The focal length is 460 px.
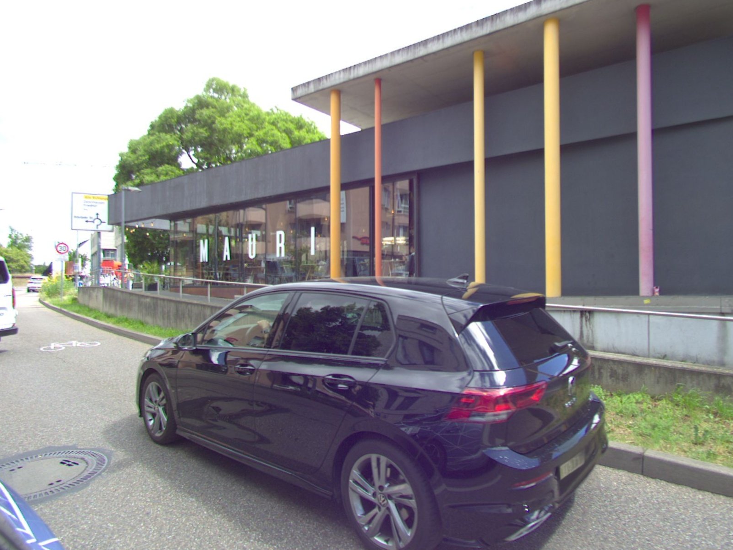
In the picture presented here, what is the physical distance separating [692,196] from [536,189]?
9.36ft

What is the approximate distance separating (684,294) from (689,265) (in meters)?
0.54

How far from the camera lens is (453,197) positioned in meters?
11.3

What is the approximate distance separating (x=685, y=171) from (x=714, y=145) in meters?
0.57

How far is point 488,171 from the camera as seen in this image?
417 inches

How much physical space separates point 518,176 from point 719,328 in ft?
16.0

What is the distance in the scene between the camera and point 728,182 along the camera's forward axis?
7878 mm

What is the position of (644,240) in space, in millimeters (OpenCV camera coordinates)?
(5049, -613, 8215)

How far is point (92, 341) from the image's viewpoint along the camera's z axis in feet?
35.8

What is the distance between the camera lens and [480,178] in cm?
1001

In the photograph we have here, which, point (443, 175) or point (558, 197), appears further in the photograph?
point (443, 175)

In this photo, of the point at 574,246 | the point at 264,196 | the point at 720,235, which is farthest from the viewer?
the point at 264,196

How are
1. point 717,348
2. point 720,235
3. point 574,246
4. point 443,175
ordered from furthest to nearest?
point 443,175, point 574,246, point 720,235, point 717,348

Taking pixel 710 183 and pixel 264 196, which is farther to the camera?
pixel 264 196

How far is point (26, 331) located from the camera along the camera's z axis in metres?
9.32

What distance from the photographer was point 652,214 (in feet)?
26.8

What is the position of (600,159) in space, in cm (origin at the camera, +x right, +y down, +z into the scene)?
(476, -227, 921)

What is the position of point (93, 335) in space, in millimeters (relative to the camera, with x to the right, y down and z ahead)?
(-6930, 1506, 11779)

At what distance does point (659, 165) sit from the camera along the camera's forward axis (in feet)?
28.1

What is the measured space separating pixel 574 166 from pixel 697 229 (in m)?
2.55

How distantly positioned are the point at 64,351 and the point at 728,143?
13.1m

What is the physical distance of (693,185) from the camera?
823 cm

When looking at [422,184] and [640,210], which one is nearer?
[640,210]
